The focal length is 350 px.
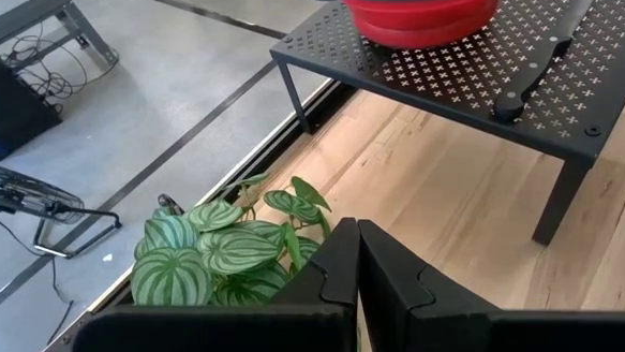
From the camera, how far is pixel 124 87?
8.119 feet

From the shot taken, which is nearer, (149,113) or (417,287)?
(417,287)

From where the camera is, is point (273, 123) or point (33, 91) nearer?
point (273, 123)

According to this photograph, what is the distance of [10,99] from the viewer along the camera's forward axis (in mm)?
2188

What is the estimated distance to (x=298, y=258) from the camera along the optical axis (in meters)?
0.272

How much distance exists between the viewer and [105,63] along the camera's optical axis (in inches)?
108.16

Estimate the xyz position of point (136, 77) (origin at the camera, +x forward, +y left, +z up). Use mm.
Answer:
(2521, 1258, 704)

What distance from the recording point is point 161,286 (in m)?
0.233

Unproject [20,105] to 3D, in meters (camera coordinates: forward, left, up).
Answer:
(2.232, 1.840, 0.443)

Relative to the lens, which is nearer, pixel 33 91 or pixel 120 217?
pixel 120 217

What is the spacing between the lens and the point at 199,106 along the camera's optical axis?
2.113m

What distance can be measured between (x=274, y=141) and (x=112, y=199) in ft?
5.409

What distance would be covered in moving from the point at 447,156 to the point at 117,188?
73.26 inches

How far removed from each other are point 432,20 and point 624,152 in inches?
10.65

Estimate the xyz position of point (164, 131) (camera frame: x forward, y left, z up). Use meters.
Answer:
(2.044, 0.859, 0.259)

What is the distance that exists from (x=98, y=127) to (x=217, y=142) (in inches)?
37.37

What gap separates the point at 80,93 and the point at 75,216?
1471mm

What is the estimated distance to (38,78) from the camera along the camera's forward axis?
7.939 ft

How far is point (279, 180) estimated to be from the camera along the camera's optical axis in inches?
17.71

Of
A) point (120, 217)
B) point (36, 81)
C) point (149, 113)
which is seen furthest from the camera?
point (36, 81)

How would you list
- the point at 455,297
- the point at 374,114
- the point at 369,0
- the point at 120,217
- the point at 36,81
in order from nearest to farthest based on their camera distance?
the point at 455,297 → the point at 369,0 → the point at 374,114 → the point at 120,217 → the point at 36,81

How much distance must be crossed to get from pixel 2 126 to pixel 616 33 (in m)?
2.934

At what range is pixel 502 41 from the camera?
307mm
